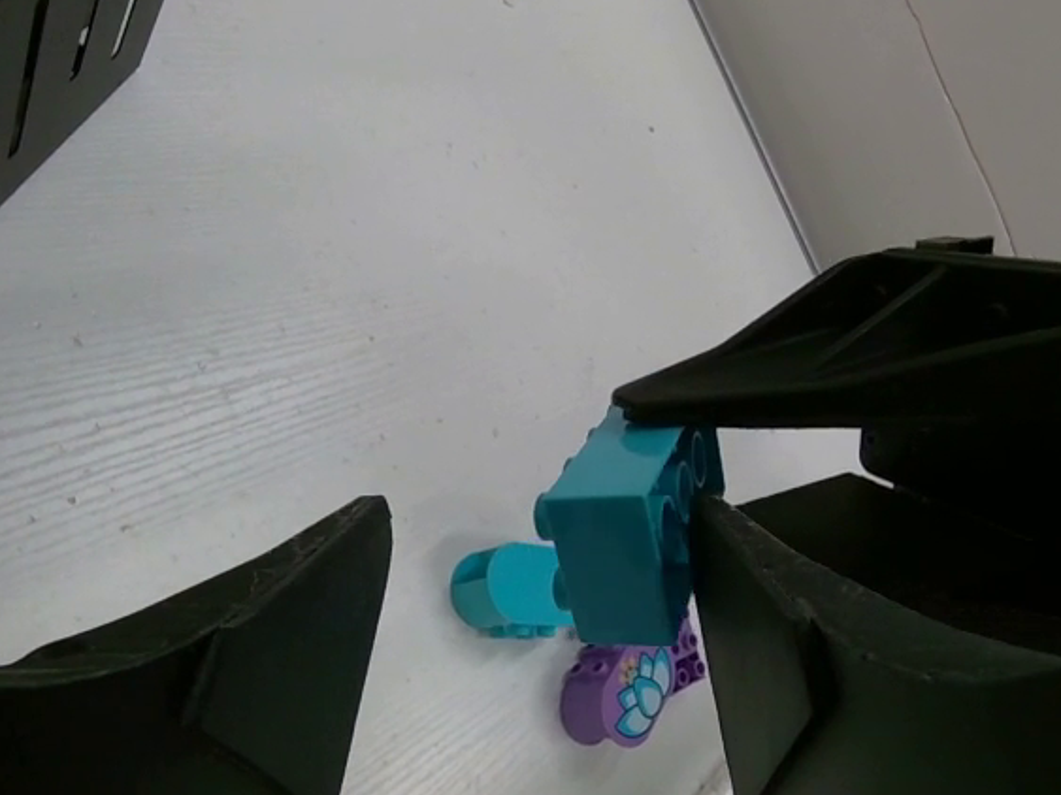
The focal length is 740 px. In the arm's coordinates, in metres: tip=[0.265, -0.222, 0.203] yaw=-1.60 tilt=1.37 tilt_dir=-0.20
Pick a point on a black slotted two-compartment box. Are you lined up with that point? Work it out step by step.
Black slotted two-compartment box: at (49, 38)
Where the gripper would land, going straight down: (534, 510)
Gap right in the image ≈ -0.108 m
Gap up in the image ≈ 0.151 m
Image right, in the arm's axes = (cos(yaw), sin(yaw)) = (cos(-1.60), sin(-1.60)) = (-0.029, -1.000)
Image up, in the arm's axes = (-sin(yaw), cos(yaw)) = (1.000, -0.029)
Move = gap right * image right + gap up * image up = -0.108 * (-0.029, -1.000) + 0.151 * (1.000, -0.029) = (0.154, 0.104) m
Goal = tip + move = (0.265, -0.222) + (0.154, 0.104) = (0.419, -0.118) m
Length of the move = sqrt(0.154^2 + 0.104^2) = 0.186 m
Lined up (within 0.02 m)? 0.186 >= 0.02, so no
